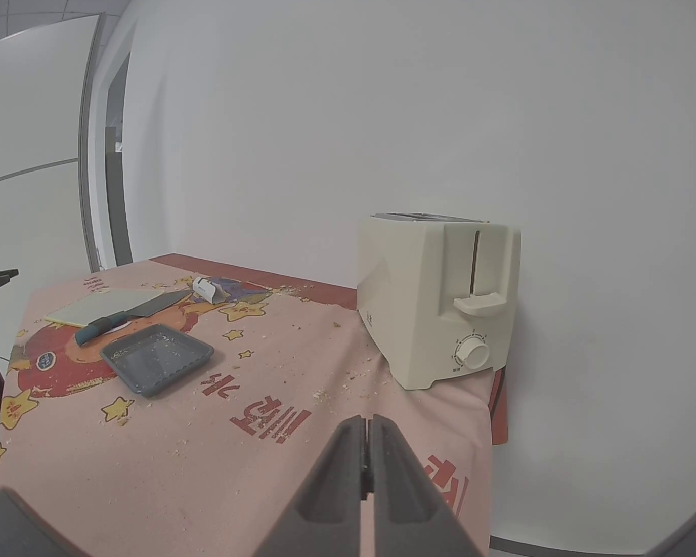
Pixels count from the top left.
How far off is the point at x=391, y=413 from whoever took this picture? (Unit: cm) 21.2 centimetres
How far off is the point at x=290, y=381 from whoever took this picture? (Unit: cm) 26.0 centimetres
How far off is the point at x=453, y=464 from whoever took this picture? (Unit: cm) 15.3 centimetres
